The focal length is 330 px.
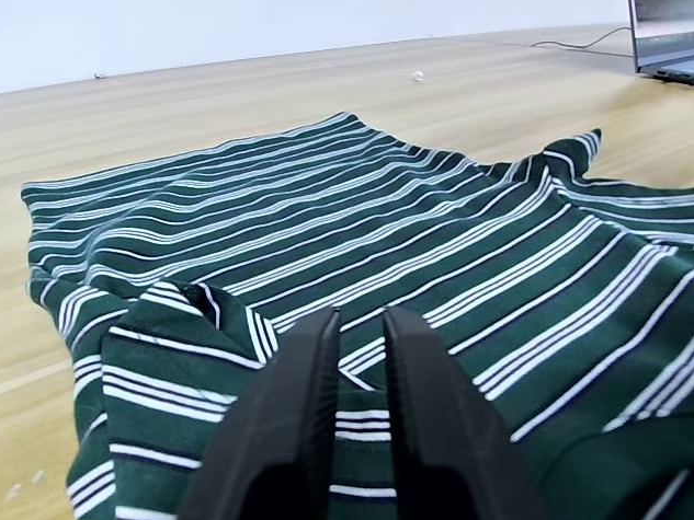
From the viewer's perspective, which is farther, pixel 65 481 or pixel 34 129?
pixel 34 129

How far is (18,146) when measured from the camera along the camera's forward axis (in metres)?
0.341

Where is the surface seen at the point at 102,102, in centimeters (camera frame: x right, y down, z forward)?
(-32.9, -21.2, 46.5)

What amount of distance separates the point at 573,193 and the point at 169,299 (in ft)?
0.829

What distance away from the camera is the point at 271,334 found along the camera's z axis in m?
0.144

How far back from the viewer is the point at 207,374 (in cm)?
12.3

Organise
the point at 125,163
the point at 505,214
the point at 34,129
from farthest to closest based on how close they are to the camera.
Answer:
1. the point at 34,129
2. the point at 125,163
3. the point at 505,214

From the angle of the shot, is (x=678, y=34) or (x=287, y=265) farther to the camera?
(x=678, y=34)

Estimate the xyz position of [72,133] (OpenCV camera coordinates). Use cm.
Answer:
(-29.1, -13.4, 36.3)

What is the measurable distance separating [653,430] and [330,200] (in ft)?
0.663

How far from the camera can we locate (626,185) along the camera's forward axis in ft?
0.762

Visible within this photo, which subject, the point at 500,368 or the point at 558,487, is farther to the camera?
the point at 500,368

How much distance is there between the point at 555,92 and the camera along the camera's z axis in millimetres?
458

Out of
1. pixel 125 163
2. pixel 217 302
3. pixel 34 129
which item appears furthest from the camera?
pixel 34 129

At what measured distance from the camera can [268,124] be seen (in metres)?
0.376

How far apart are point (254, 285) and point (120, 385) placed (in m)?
0.072

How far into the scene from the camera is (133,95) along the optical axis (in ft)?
1.604

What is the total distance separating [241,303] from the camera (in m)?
0.157

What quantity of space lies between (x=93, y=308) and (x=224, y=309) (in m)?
0.057

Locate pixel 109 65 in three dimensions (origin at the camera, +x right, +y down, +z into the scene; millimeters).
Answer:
(-451, -369, 656)

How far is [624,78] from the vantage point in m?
0.504

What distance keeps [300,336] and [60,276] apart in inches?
6.66

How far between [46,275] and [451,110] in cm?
40.9
